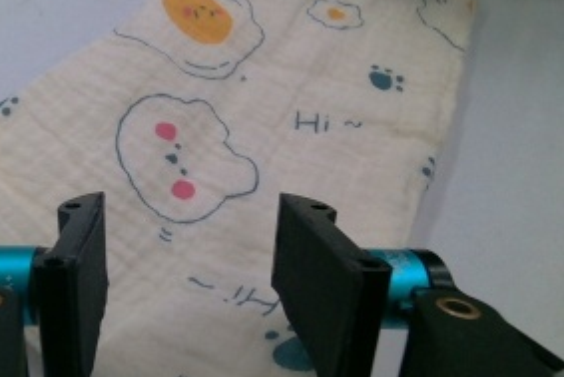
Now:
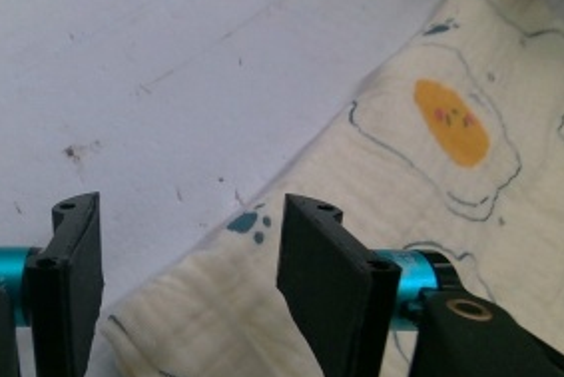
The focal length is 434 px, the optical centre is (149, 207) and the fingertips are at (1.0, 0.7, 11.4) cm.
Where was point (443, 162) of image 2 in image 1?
[182, 41]
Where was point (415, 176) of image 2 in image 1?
[148, 51]
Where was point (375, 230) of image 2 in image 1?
[110, 93]
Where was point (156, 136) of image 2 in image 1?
out of view
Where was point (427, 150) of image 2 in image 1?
[164, 33]
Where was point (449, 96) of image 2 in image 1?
out of view
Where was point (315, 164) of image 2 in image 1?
[70, 60]
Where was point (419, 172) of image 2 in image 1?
[152, 48]
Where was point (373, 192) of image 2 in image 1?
[112, 69]
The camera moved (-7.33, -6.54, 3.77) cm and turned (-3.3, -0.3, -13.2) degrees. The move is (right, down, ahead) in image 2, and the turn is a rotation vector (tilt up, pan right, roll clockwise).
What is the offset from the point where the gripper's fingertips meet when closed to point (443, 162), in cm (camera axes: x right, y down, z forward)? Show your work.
Same point in image 1: (182, 41)
Lens distortion: small
Without the rotation = (182, 41) rotated by (3.3, 0.3, 13.2) degrees = (226, 24)
Disparity in x = 226 - 443 = -217 px
Pixels from centre = 226 - 149 = 77 px
Depth = (focal length * move right - pixels from centre * move ahead) / disparity = (434 * (-7.33) - 77 * 3.77) / (-217) = (-3181.22 - 290.29) / (-217) = -3471.51 / (-217) = 16.0 cm
Right of the camera = (x - centre x) * depth / focal length = (443 - 149) * 16.0 / 434 = 10.8 cm
Down from the camera = (y - centre y) * depth / focal length = (162 - 207) * 16.0 / 434 = -1.7 cm
From the fingertips = (right, down, depth) - fingertips = (10.8, -1.7, 16.0) - (1.0, 0.7, 11.4) = (9.8, -2.4, 4.6) cm
Between the fingers? no
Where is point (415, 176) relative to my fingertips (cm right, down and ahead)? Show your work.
Same point in image 1: (148, 51)
Lens distortion: small
Without the rotation = (148, 51) rotated by (3.3, 0.3, 13.2) degrees = (190, 27)
Disparity in x = 190 - 415 = -225 px
Pixels from centre = 190 - 149 = 41 px
Depth = (focal length * move right - pixels from centre * move ahead) / disparity = (434 * (-7.33) - 41 * 3.77) / (-225) = (-3181.22 - 154.57) / (-225) = -3335.79 / (-225) = 14.8 cm
Right of the camera = (x - centre x) * depth / focal length = (415 - 149) * 14.8 / 434 = 9.1 cm
Down from the camera = (y - centre y) * depth / focal length = (176 - 207) * 14.8 / 434 = -1.1 cm
From the fingertips = (right, down, depth) - fingertips = (9.1, -1.1, 14.8) - (1.0, 0.7, 11.4) = (8.1, -1.8, 3.4) cm
Between the fingers? no
